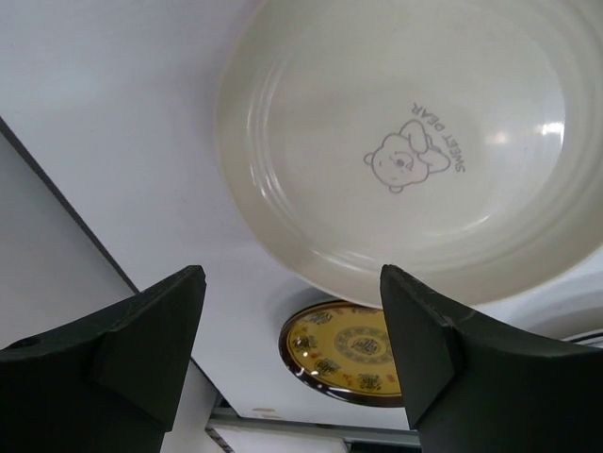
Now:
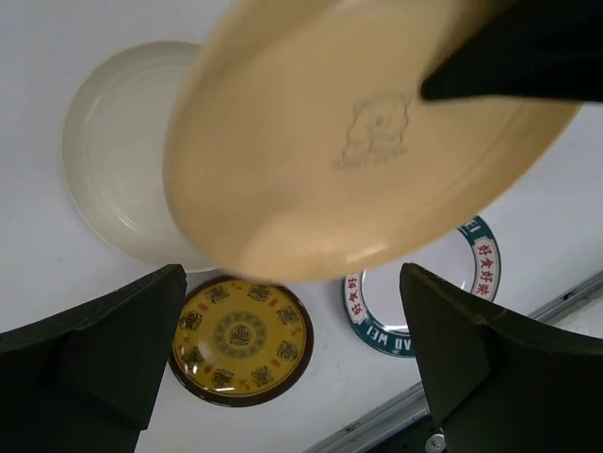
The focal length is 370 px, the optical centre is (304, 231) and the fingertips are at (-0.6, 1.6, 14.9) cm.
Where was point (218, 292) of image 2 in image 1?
[363, 307]
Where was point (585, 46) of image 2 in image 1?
out of view
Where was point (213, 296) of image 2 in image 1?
[356, 308]
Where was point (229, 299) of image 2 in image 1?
[372, 316]
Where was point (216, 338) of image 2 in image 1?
[338, 338]
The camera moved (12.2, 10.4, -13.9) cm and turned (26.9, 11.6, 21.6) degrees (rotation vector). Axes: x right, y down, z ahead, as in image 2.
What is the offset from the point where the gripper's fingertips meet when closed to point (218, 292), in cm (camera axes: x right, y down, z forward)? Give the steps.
Match in image 1: (363, 307)
Lens distortion: small
Corrected for the turn = (363, 307) rotated by (-26.9, -11.6, -21.6) degrees = (359, 495)
Shift in y = 495 - 292 = 203 px
Pixels from centre = 495 - 231 = 264 px
Depth = (focal length · move down - pixels from centre · move ahead) / shift = (370 · 10.4 - 264 · (-13.9)) / 203 = (3848 - (-3669.6)) / 203 = 7517.6 / 203 = 37.0 cm
Right of the camera = (x - centre x) · depth / focal length = (218 - 304) · 37.0 / 370 = -8.6 cm
Down from the camera = (y - centre y) · depth / focal length = (292 - 231) · 37.0 / 370 = 6.1 cm
Offset = (right, down, depth) - fingertips = (-8.6, 6.1, 37.0) - (-0.6, 1.6, 14.9) = (-8.0, 4.5, 22.1) cm
Would the fingertips close on that exact spot? no
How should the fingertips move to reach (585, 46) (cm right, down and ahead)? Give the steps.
Match in image 1: out of view, so can't triangulate
Depth by eye ≈ 13.4 cm
Right of the camera ≈ 10.3 cm
Down from the camera ≈ -6.8 cm
Offset = (right, down, depth) - fingertips = (10.3, -6.8, 13.4) - (-0.6, 1.6, 14.9) = (10.9, -8.4, -1.5) cm
Would the fingertips close on that exact spot? no
